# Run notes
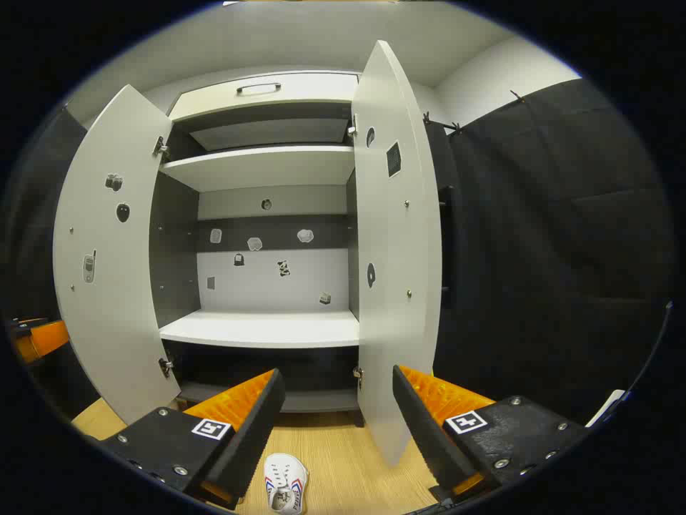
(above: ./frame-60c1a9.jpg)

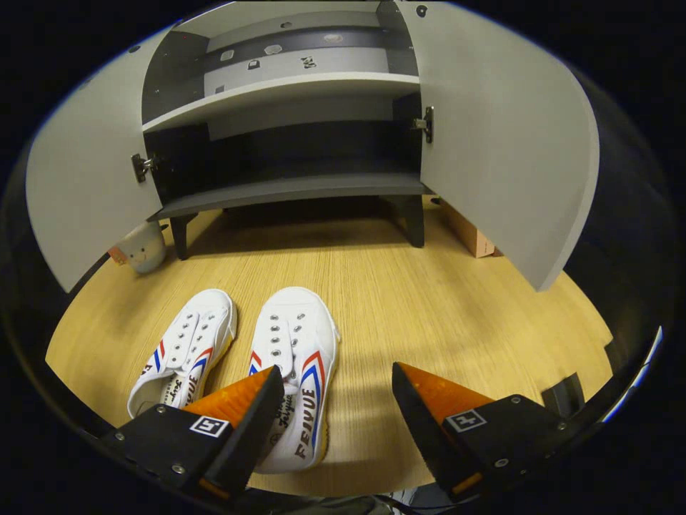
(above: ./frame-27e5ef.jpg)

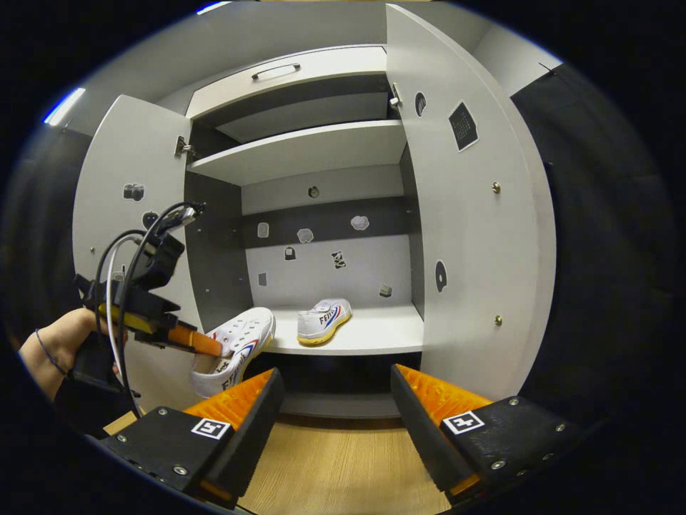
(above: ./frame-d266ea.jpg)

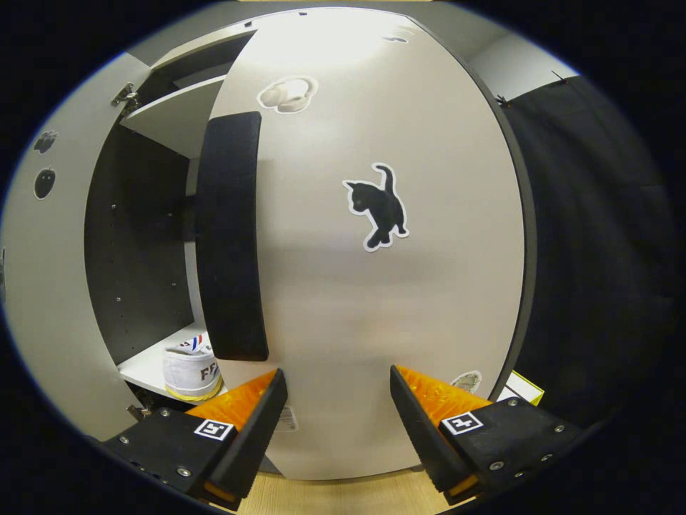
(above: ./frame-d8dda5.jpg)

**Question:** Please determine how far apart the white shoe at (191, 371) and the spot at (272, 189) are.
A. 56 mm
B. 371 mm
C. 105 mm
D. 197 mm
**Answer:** D. 197 mm

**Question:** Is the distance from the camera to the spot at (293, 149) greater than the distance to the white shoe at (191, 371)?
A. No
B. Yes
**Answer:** A. No

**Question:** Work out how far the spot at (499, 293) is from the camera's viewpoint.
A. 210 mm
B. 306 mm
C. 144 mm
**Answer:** C. 144 mm

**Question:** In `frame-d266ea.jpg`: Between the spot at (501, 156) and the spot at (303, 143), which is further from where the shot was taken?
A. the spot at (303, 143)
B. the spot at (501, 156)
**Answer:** A. the spot at (303, 143)

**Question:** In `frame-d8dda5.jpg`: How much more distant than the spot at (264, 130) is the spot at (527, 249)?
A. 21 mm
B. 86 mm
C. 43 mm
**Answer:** A. 21 mm

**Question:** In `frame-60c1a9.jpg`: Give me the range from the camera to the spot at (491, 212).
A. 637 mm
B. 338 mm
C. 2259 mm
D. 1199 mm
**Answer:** A. 637 mm

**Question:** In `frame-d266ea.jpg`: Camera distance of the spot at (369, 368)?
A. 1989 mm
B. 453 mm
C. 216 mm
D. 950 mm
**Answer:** B. 453 mm

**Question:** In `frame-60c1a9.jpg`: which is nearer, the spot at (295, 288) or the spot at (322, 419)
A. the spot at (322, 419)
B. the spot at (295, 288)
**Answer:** A. the spot at (322, 419)

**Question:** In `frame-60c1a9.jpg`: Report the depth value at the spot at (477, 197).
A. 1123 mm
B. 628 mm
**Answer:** B. 628 mm

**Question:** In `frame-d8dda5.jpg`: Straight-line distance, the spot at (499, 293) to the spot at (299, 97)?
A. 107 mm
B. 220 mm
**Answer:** B. 220 mm

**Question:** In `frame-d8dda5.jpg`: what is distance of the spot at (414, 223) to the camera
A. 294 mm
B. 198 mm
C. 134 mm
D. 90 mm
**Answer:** C. 134 mm

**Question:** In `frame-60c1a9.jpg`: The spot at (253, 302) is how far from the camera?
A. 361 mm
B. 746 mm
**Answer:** B. 746 mm

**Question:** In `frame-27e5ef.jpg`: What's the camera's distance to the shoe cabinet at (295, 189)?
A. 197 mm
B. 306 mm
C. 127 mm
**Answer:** B. 306 mm

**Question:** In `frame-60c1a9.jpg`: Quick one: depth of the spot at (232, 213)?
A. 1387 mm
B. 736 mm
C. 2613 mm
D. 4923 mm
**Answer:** B. 736 mm

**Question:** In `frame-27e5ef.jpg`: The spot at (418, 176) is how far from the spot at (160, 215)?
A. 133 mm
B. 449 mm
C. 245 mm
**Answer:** B. 449 mm

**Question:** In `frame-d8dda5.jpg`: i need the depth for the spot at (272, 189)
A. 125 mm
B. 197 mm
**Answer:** A. 125 mm

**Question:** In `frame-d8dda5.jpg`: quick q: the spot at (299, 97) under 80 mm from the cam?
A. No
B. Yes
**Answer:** A. No

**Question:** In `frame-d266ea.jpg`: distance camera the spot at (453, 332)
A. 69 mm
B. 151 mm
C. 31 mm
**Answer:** B. 151 mm

